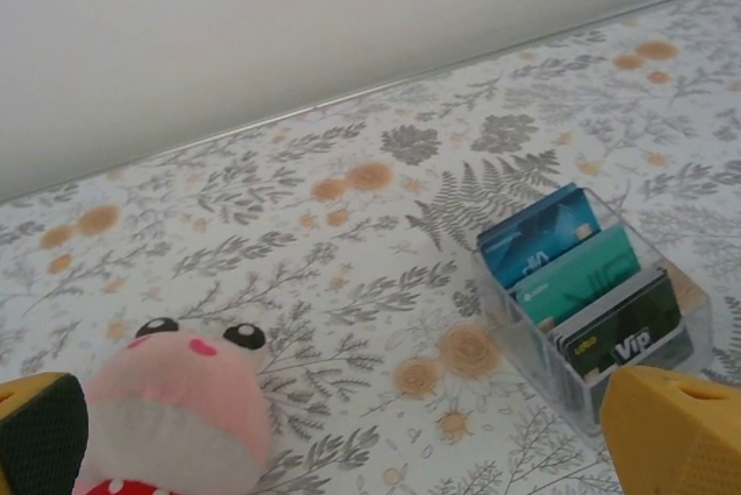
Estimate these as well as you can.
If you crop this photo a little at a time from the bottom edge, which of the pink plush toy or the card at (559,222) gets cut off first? The pink plush toy.
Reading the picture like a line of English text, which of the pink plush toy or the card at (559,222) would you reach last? The card.
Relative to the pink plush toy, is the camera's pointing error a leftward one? No.
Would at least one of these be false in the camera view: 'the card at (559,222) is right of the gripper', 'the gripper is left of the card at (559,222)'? No.
